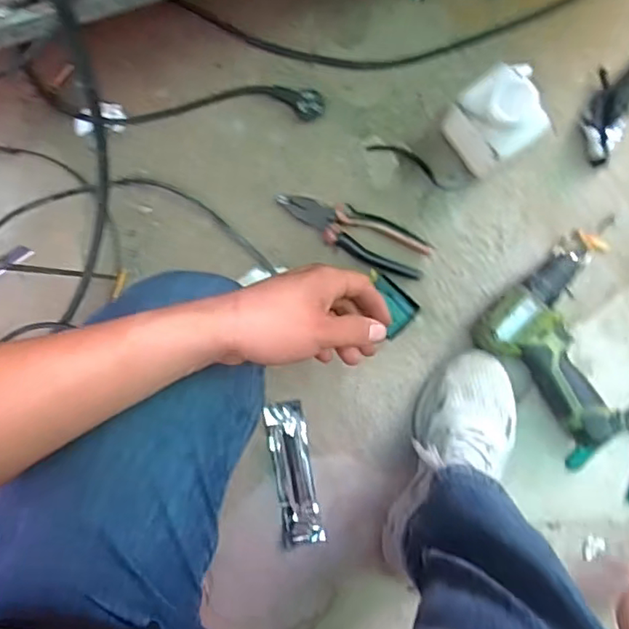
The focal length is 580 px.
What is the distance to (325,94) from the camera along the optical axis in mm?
691

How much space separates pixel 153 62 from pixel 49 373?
49.8cm

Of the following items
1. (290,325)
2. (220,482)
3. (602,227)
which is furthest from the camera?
(602,227)

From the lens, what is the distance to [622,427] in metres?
0.696

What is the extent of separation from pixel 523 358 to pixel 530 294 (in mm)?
75

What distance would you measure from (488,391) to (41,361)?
1.609 feet

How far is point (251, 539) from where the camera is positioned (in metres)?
0.716

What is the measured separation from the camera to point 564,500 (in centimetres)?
70.0

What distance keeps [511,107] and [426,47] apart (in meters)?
0.187

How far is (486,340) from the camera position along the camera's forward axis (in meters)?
0.677

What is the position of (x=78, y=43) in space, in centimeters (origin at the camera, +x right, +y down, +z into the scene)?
(-28.2, -32.3, 68.0)

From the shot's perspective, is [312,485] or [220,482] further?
[312,485]

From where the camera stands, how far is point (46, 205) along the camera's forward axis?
69.0 centimetres

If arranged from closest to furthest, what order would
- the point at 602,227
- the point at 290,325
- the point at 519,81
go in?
the point at 290,325 < the point at 519,81 < the point at 602,227

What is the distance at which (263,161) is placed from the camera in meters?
0.698

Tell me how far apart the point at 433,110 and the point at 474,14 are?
11.7 cm

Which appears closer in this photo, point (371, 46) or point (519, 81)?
point (519, 81)

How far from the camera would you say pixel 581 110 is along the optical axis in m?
0.689

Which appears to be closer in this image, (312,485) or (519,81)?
(519,81)

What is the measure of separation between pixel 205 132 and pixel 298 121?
113 mm

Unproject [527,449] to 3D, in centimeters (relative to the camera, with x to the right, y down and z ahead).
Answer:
(25.2, 16.1, 69.7)

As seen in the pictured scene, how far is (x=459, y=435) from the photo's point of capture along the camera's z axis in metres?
0.636

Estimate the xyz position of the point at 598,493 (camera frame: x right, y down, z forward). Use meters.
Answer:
(0.335, 0.212, 0.697)
